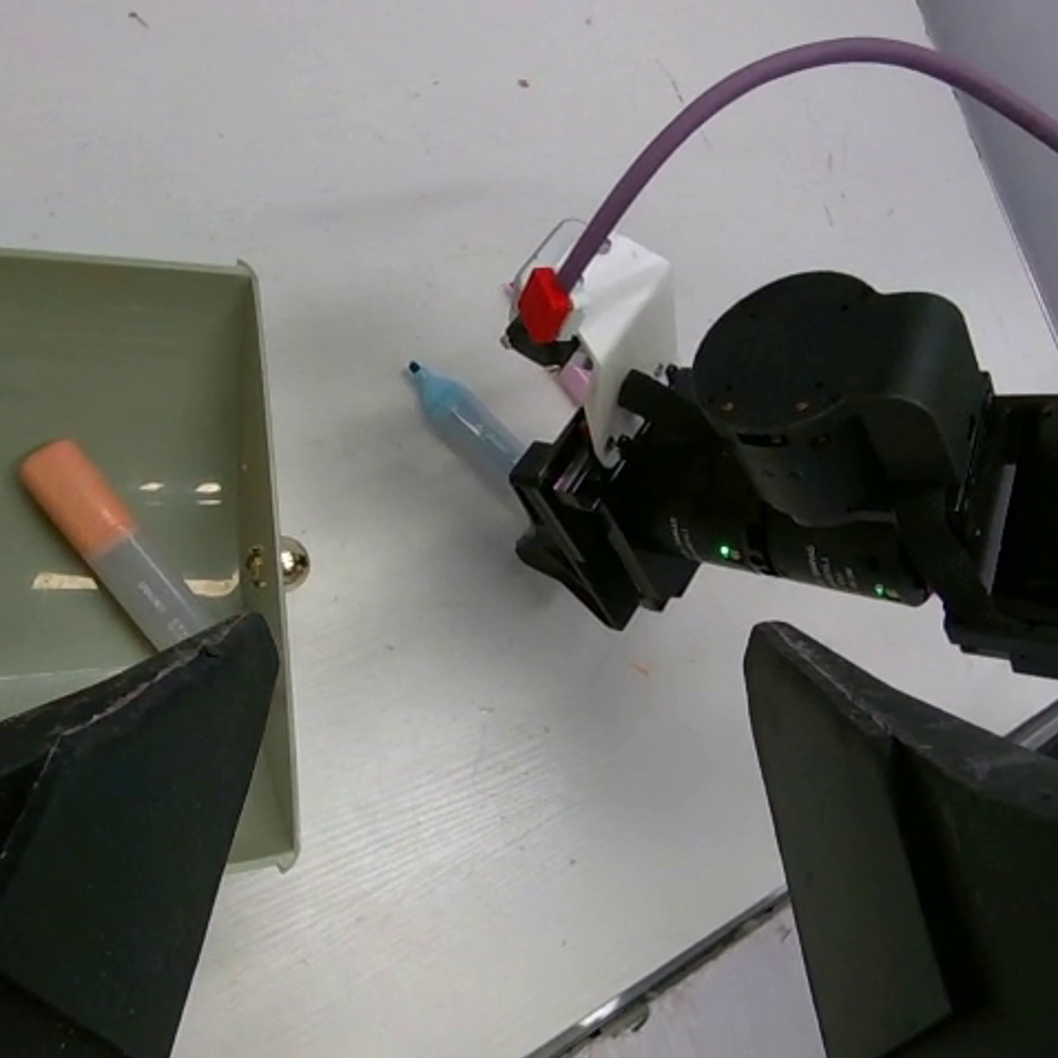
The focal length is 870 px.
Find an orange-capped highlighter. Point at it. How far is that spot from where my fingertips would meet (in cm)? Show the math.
Where the fingertips would meet: pixel (505, 637), depth ≈ 14.9 cm
Orange-capped highlighter: pixel (58, 474), depth ≈ 32.8 cm
Forward = object depth − fingertip depth = 32.8 − 14.9 = 17.9 cm
Right of the fingertips ≈ -17.6 cm
Down from the fingertips ≈ -4.1 cm
Distance = √(forward² + right² + down²) = √(17.9² + (-17.6)² + (-4.1)²) = 25.4 cm
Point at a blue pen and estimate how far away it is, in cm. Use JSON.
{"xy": [457, 415], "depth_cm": 43.7}
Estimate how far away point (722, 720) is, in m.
0.48
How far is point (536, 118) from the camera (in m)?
0.50
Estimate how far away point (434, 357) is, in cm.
44.9
